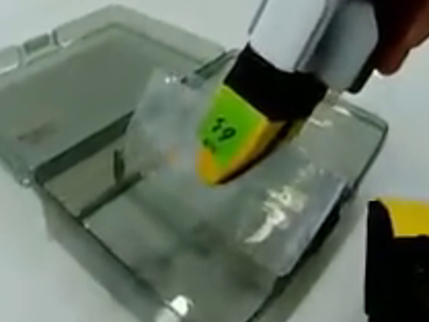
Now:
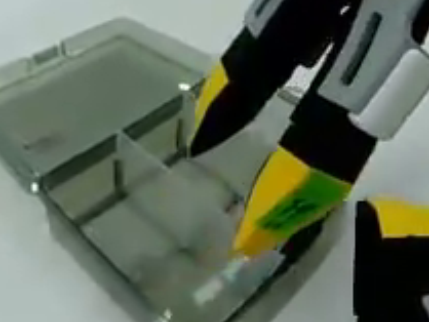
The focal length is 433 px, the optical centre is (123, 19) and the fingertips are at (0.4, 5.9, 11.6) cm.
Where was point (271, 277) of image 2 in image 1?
[287, 276]
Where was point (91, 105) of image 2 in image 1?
[85, 95]
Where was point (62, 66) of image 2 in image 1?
[54, 55]
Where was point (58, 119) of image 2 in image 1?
[52, 110]
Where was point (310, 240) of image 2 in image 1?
[323, 237]
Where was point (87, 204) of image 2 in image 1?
[87, 197]
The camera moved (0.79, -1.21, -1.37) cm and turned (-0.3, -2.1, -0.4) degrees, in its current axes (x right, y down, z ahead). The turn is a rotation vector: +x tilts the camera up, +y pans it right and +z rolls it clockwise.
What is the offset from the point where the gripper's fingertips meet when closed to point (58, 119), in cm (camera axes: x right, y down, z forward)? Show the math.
Same point in image 1: (52, 110)
Lens distortion: too large to triangulate
Depth by eye ≈ 27.2 cm
Right of the camera ≈ -4.2 cm
Down from the camera ≈ 6.5 cm
Offset = (right, down, depth) - fingertips = (-4.2, 6.5, 27.2) - (0.4, 5.9, 11.6) = (-4.6, 0.6, 15.6) cm
Between the fingers? no
